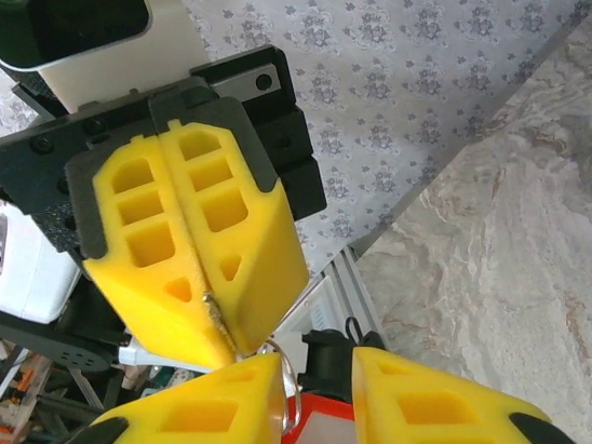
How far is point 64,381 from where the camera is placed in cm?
332.7

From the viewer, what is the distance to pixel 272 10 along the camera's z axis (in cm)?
58.4

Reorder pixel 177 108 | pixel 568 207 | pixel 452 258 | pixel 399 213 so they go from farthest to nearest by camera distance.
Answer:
1. pixel 399 213
2. pixel 452 258
3. pixel 568 207
4. pixel 177 108

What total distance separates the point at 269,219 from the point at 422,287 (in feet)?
1.760

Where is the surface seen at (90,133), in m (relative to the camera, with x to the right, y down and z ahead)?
(-0.065, -0.028, 0.135)

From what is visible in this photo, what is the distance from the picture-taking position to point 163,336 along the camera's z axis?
0.334ft

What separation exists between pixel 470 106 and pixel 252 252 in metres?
0.707

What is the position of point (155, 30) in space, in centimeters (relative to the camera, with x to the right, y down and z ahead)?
(-4.5, -6.2, 13.5)

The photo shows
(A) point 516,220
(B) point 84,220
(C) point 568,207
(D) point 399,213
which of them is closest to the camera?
(B) point 84,220

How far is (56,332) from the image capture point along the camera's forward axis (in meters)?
0.409

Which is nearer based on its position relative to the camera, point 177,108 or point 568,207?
point 177,108

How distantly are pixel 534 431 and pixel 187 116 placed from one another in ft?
0.369

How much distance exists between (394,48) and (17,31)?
0.608m

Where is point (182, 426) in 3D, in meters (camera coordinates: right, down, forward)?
(-0.019, 0.035, 0.073)

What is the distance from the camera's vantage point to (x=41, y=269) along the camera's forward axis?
1.124 ft

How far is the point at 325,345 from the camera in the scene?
0.487m

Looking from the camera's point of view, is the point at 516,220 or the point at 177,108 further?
the point at 516,220

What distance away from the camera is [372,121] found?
0.689 metres

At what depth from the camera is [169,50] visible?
14.4 centimetres

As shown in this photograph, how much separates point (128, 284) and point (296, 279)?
42 millimetres

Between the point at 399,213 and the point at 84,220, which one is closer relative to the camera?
the point at 84,220

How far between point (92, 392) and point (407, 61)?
354.5 cm

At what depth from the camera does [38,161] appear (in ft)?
0.438
